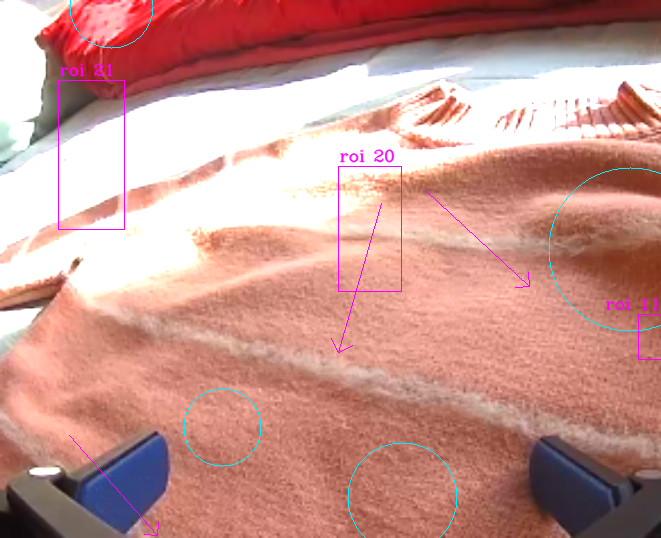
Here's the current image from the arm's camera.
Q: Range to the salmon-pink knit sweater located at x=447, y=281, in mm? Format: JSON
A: {"answer_mm": 223}
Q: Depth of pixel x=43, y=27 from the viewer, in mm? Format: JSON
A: {"answer_mm": 1069}
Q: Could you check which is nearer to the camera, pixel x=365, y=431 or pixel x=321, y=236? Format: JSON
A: {"answer": "pixel x=365, y=431"}
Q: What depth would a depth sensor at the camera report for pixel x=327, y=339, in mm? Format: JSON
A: {"answer_mm": 216}
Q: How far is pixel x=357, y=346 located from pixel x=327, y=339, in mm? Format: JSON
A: {"answer_mm": 14}
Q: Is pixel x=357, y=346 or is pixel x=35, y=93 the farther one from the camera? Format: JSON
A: {"answer": "pixel x=35, y=93"}
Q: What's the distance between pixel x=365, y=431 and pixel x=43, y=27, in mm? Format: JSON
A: {"answer_mm": 1267}
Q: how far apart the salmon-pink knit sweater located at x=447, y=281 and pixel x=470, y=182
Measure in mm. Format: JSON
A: {"answer_mm": 75}
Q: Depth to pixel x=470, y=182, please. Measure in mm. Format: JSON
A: {"answer_mm": 274}
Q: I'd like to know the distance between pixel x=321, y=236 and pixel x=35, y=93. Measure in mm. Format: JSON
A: {"answer_mm": 1070}
